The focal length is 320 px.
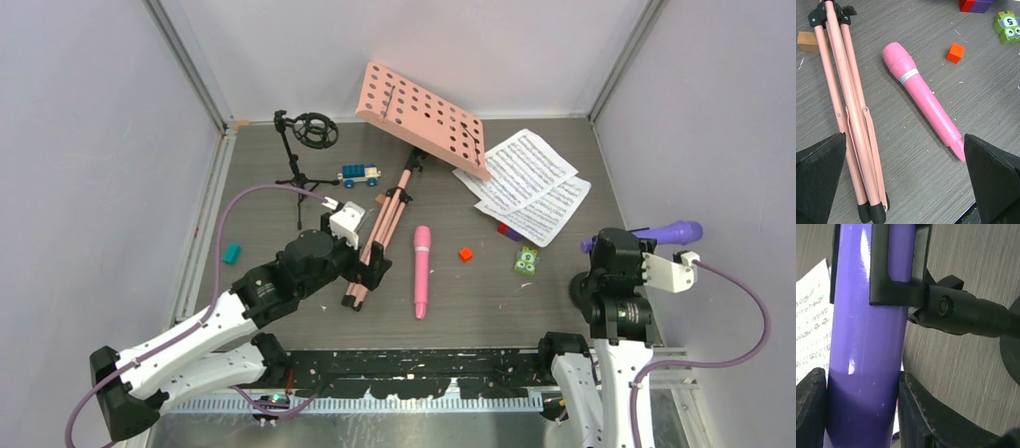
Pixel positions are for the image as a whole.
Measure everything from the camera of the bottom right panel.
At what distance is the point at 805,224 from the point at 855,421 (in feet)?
1.697

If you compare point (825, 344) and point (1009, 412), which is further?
point (825, 344)

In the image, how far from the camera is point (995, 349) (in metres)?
0.339

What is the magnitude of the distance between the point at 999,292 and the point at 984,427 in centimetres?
14.0

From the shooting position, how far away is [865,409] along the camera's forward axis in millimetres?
126

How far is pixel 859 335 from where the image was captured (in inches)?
4.82

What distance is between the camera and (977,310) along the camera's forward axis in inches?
6.59

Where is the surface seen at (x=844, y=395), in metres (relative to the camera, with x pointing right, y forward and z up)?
(-0.025, 0.125, -0.024)

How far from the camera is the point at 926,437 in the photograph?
3.07 inches

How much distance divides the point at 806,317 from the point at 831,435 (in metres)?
0.430

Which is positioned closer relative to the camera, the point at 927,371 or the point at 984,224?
the point at 984,224

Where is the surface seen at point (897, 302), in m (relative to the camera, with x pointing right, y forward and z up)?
(-0.004, 0.122, 0.013)

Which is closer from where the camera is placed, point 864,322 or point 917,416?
point 917,416

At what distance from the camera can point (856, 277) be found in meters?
0.120

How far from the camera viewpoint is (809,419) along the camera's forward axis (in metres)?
0.095

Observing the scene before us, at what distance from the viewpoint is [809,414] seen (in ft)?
0.314

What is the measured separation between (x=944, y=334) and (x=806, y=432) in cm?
29.5
